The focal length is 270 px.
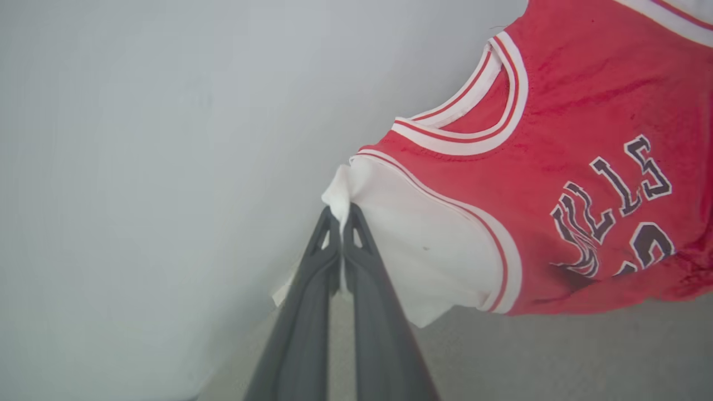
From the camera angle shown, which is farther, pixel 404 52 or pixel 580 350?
pixel 404 52

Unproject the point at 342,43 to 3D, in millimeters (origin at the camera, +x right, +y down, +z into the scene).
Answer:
(-17, -228, 414)

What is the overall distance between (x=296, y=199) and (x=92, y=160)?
0.311 metres

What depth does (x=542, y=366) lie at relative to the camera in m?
0.271

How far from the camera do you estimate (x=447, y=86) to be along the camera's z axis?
0.558 meters

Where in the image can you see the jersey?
[580, 161]

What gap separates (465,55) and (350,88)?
0.847 ft

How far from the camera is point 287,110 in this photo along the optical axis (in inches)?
17.12

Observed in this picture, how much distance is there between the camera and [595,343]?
0.266m

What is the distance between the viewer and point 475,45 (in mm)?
531

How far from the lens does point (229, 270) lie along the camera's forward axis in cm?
54.7

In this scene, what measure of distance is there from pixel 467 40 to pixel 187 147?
0.532 m

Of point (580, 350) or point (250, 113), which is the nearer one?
point (580, 350)

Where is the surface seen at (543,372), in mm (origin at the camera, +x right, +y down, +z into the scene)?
(197, 187, 268)

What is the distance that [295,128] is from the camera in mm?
458

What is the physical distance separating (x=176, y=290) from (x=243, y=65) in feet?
1.386

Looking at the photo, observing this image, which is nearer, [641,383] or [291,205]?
[641,383]

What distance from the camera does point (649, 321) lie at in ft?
0.851

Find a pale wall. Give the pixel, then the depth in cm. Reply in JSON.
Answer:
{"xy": [139, 166], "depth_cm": 37.9}
